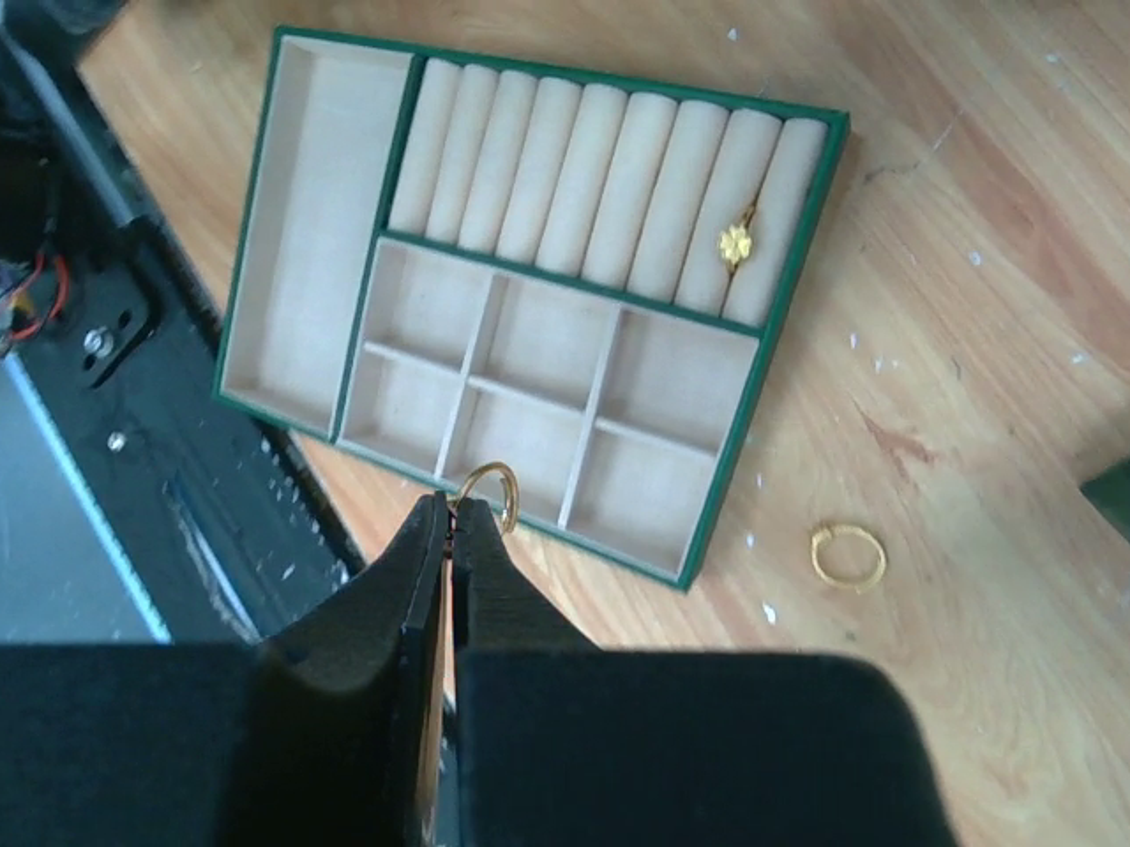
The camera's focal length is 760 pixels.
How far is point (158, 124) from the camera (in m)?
0.362
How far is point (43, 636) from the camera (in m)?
0.438
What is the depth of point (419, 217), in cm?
28.5
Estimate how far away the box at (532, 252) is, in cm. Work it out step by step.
True size ≈ 14.0 cm
Edges: (497, 458), (564, 67)
Size in the image = √((564 - 497)² + (458 - 67)²) = 397 px
Depth = focal length × true size / size in the image = 760 × 14.0 / 397 = 26.8 cm
